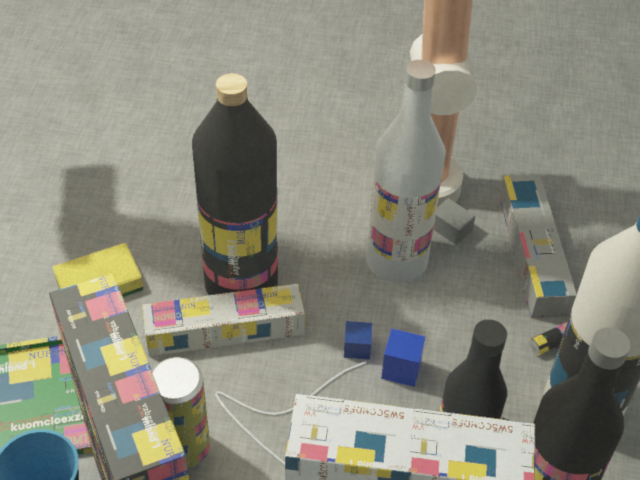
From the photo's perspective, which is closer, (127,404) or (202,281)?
(127,404)

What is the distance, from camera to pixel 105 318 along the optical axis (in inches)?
34.50

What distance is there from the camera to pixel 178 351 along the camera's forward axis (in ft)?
3.951

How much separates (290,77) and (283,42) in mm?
79

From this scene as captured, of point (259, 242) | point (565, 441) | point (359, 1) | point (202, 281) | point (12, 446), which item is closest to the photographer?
point (565, 441)

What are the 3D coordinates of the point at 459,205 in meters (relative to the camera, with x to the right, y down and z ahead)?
(0.174, -0.043, 1.325)

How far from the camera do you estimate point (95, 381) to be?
836mm

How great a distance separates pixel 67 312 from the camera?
87.9 cm

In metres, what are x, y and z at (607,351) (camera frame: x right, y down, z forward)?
(0.231, 0.090, 0.856)

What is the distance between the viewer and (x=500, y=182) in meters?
1.394

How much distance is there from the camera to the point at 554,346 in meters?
1.211

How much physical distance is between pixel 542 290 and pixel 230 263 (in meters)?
0.360

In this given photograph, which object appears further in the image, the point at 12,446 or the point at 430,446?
the point at 12,446

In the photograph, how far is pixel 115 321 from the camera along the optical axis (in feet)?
2.869

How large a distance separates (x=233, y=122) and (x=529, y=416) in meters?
0.456

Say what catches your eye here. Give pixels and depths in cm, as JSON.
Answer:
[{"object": "bottle", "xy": [236, 192], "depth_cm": 109.4}, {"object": "block", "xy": [403, 357], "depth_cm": 115.2}]

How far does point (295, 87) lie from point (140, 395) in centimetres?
76.4

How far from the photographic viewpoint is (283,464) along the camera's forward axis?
1116 mm
